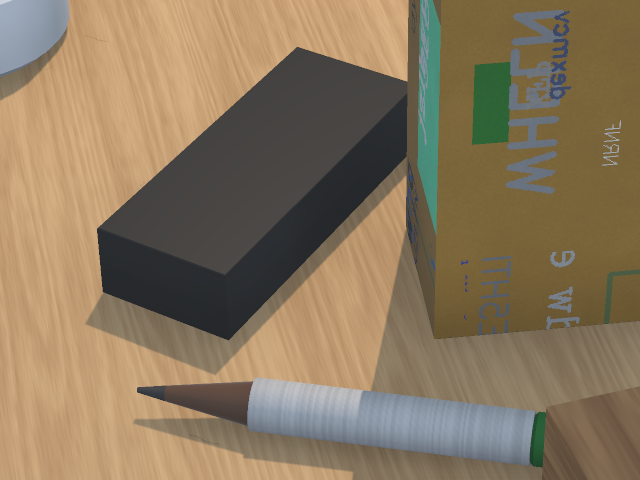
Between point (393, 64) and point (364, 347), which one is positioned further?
point (393, 64)

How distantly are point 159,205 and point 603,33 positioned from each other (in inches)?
5.98

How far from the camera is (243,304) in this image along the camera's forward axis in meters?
0.681

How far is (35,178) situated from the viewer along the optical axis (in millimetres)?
747

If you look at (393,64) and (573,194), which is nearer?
(573,194)

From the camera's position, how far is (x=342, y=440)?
63.9cm

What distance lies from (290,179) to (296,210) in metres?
0.013

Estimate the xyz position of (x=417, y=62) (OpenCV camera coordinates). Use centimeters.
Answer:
(2.8, -5.1, 66.3)

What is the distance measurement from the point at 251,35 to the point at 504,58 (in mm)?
208

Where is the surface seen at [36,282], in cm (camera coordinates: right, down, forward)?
(-8.7, 1.3, 70.4)

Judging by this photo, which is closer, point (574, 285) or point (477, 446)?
point (477, 446)

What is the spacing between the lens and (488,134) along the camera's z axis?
635 millimetres

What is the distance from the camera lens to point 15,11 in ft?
2.555

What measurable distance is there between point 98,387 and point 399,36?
208 mm

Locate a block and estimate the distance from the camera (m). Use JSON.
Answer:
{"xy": [256, 193], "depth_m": 0.697}

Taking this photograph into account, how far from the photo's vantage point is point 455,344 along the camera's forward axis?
2.224 ft

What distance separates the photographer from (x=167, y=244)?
67.7 cm

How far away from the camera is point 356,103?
2.409 ft
